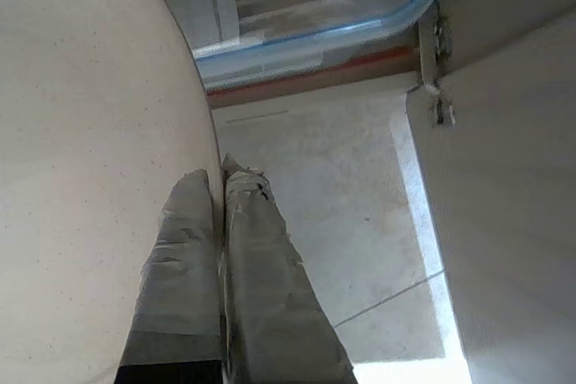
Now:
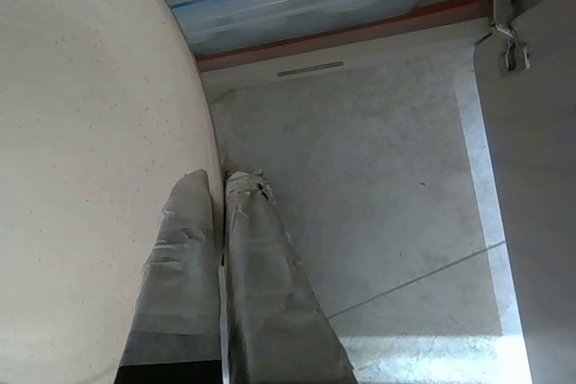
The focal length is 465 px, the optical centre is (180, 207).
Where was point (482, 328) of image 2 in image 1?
[428, 353]
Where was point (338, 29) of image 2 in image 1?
[282, 80]
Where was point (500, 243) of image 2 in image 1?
[439, 273]
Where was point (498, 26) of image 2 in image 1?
[425, 84]
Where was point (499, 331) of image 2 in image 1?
[443, 355]
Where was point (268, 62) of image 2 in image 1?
[217, 111]
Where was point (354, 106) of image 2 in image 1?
[300, 147]
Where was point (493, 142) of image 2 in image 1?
[427, 182]
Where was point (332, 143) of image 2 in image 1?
[281, 182]
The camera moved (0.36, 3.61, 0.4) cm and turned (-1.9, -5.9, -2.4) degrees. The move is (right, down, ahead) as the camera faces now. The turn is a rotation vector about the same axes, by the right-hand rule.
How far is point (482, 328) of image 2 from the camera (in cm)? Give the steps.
Match in image 1: (428, 353)
Lens distortion: small
With the camera's turn undone = (428, 353) rotated by (1.9, 5.9, 2.4) degrees = (484, 357)
Parallax in y = 357 - 328 = 29 px
Pixels from centre = 357 - 207 = 150 px
Depth = (focal length * move down - pixels from centre * move ahead) / parallax = (465 * 3.61 - 150 * 0.4) / 29 = (1678.65 - 60) / 29 = 1618.65 / 29 = 55.8 cm
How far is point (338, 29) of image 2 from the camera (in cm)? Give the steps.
Match in image 1: (282, 80)
Lens distortion: small
With the camera's turn undone = (282, 80) rotated by (1.9, 5.9, 2.4) degrees = (341, 65)
Parallax in y = 65 - 29 = 36 px
Pixels from centre = 65 - 207 = -142 px
Depth = (focal length * move down - pixels from centre * move ahead) / parallax = (465 * 3.61 - (-142) * 0.4) / 36 = (1678.65 - (-56.8)) / 36 = 1735.45 / 36 = 48.2 cm
